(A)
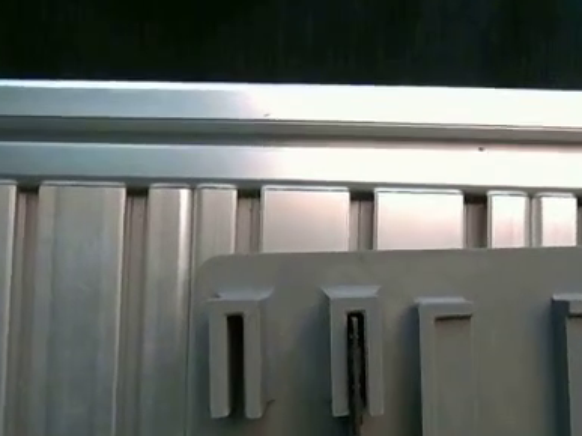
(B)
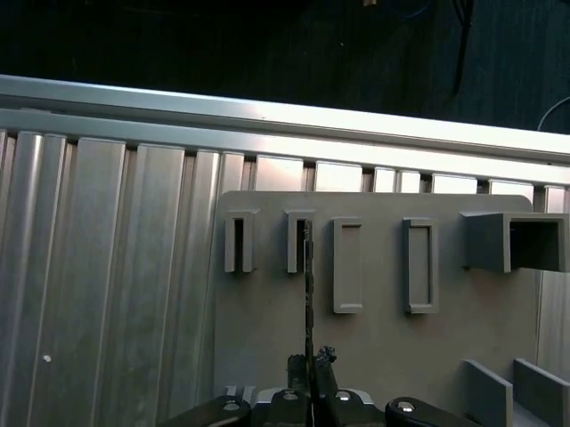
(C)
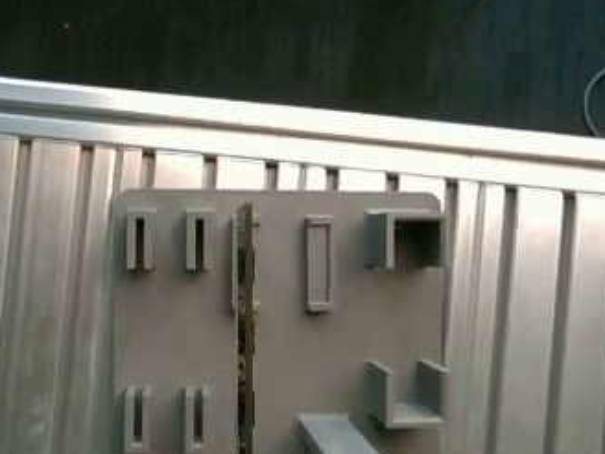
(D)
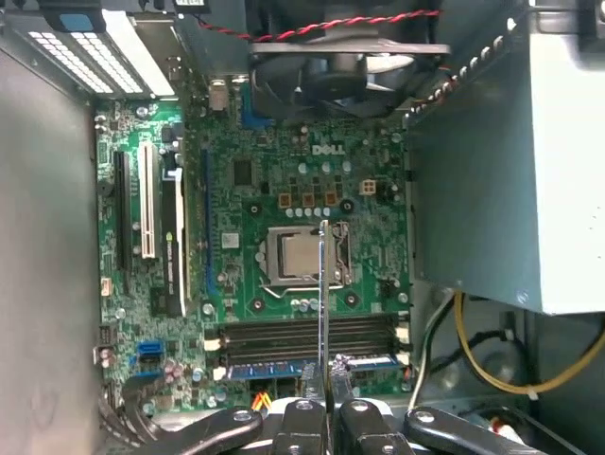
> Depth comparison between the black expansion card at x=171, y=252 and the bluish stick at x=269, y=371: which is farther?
The bluish stick.
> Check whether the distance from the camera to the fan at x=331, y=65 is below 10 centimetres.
No.
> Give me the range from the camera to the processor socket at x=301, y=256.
29.5 centimetres.
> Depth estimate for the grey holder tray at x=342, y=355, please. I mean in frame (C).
47.4 centimetres.
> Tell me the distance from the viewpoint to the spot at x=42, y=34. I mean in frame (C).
121.4 centimetres.
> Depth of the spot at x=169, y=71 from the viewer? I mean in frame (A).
105.2 centimetres.
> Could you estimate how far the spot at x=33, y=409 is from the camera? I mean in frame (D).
20.7 centimetres.
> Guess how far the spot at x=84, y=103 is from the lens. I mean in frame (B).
23.2 centimetres.
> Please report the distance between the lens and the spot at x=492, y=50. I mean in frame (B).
108.8 centimetres.
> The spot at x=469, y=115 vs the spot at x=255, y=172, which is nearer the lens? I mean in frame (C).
The spot at x=255, y=172.
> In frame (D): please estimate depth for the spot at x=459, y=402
31.8 centimetres.
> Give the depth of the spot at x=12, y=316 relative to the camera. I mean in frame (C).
44.3 centimetres.
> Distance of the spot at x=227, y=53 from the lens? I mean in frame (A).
105.1 centimetres.
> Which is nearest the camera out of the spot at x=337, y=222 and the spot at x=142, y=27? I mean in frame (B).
The spot at x=337, y=222.
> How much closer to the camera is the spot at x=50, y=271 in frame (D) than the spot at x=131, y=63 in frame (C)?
101.0 centimetres.
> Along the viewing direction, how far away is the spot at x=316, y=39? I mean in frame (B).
106.1 centimetres.
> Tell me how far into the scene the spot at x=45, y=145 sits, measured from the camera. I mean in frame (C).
44.8 centimetres.
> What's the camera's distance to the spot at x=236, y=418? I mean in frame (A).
19.7 centimetres.
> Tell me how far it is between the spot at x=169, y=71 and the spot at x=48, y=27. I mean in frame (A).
22.9 centimetres.
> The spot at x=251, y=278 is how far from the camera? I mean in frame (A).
20.1 centimetres.
